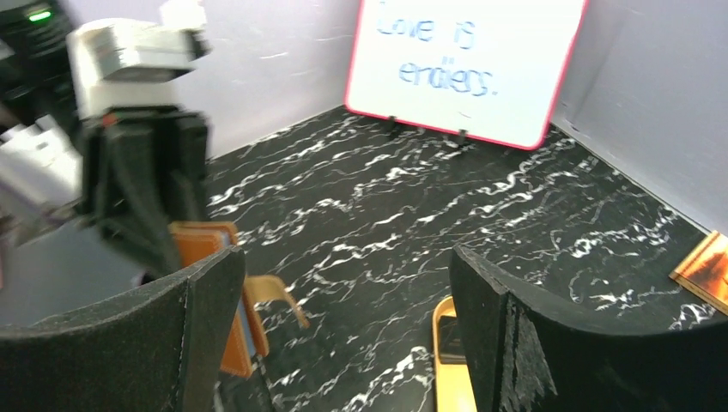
Operator: How far must the jaws travel forward to reach the level of the brown card holder near (198, 236)? Give it in inches. Number only.
Robot: 2.4
Operator: Is the brown card holder near (198, 236) on the left or right of the gripper as seen in the photo?
Robot: left
